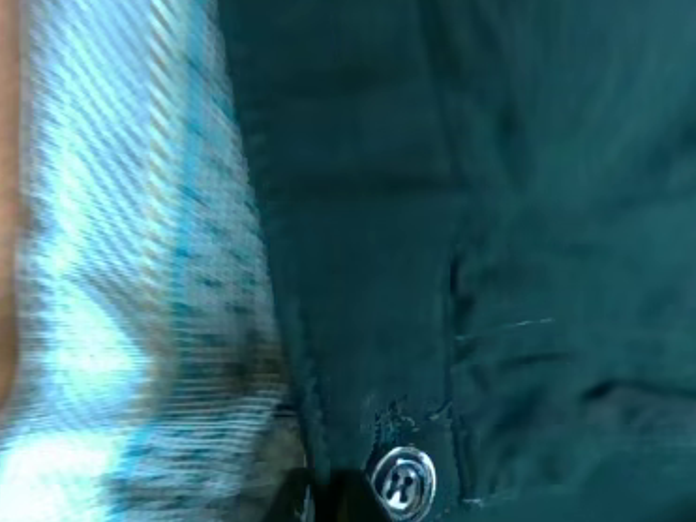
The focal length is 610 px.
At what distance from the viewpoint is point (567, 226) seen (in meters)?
0.144

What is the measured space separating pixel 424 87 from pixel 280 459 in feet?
0.256

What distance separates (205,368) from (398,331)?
4.2 centimetres

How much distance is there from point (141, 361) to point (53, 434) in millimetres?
18

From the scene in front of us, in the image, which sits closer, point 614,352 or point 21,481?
point 21,481

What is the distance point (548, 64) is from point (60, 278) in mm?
108

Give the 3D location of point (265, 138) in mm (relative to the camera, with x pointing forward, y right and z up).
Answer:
(114, -15, 23)

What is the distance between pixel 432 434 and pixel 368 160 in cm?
6.1

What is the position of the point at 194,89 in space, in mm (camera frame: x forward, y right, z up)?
(103, -26, 29)

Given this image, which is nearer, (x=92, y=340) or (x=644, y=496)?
(x=92, y=340)

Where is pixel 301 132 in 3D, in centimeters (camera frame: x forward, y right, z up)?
(11.6, -0.9, 2.4)

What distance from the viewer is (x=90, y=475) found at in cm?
9.9

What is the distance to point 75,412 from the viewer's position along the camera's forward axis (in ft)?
0.316

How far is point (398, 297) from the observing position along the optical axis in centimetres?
12.7

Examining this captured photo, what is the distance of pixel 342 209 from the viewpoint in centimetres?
12.1

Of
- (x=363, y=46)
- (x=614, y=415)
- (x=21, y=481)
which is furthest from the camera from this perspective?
(x=614, y=415)

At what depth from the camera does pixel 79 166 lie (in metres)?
0.094

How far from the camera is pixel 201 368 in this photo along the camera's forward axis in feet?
0.349

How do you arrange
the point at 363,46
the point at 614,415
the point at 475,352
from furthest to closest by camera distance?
1. the point at 614,415
2. the point at 475,352
3. the point at 363,46

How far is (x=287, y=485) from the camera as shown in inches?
3.28

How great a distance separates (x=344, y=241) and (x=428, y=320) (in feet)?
0.085

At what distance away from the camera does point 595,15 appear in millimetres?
139

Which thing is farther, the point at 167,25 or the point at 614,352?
the point at 614,352
